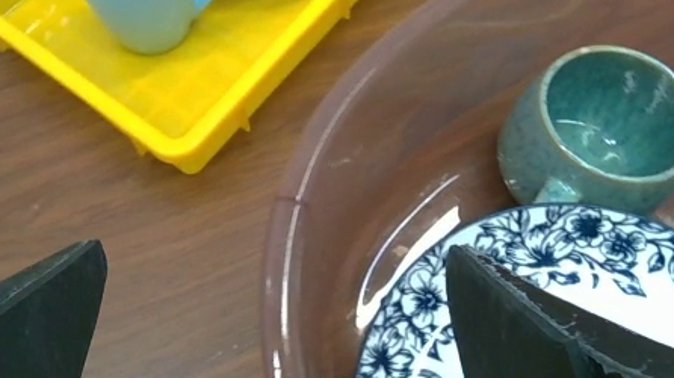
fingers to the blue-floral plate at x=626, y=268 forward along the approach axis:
0.08 m
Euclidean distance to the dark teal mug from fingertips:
0.34 m
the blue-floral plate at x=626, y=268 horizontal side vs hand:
Right
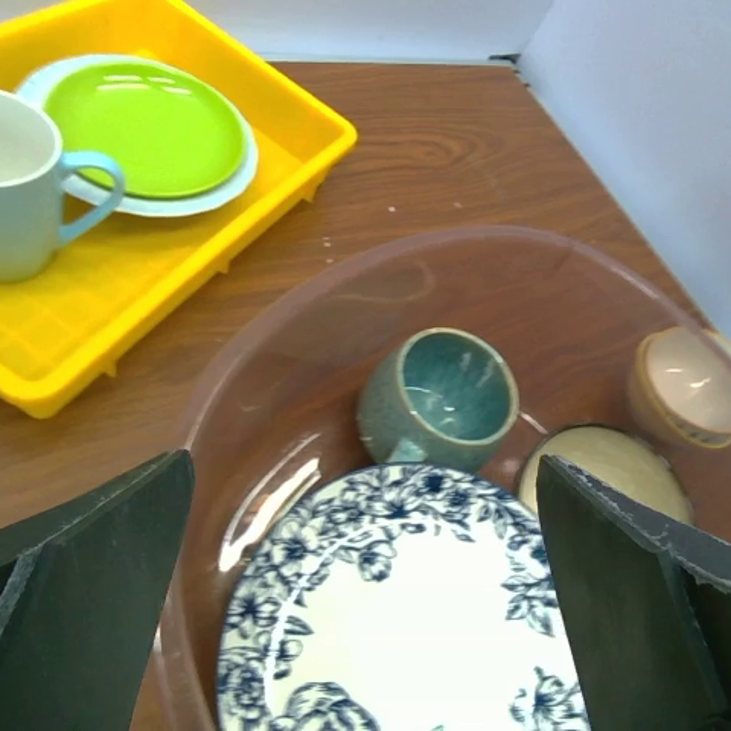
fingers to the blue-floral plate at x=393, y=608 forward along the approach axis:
0.04 m
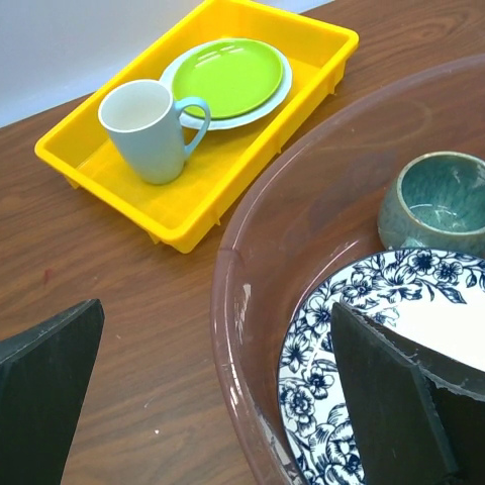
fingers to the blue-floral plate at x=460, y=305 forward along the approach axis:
0.09 m
